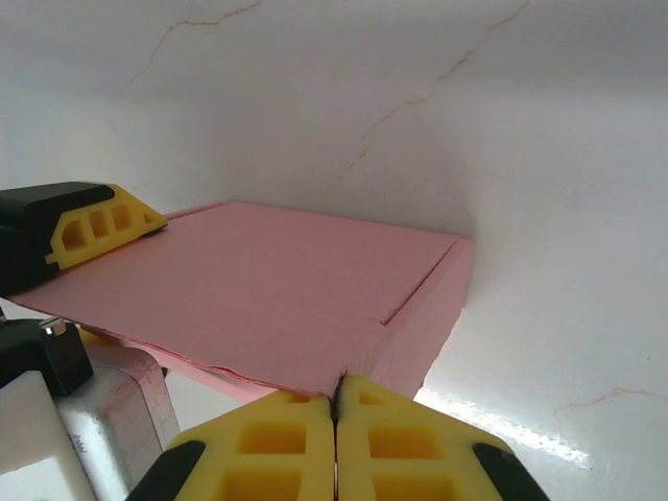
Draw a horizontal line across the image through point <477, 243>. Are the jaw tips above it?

No.

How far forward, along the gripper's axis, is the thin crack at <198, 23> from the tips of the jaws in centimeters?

About 21.9cm, forward only.

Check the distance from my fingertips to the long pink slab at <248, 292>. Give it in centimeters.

4.8cm, roughly.

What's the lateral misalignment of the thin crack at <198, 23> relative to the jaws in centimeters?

Roughly 8.6cm to the left.

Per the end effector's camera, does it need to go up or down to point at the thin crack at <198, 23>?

I'd say up.

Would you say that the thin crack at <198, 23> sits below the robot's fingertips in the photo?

No.

